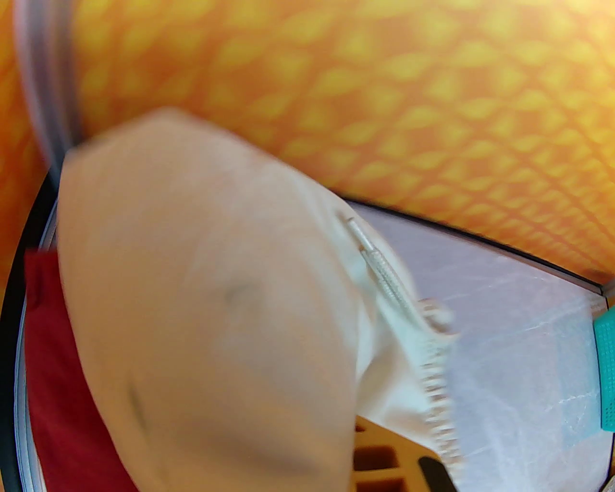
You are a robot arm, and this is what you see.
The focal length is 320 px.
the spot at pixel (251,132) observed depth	257 millimeters
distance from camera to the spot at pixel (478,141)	249 millimeters
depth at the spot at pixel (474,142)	253 millimeters
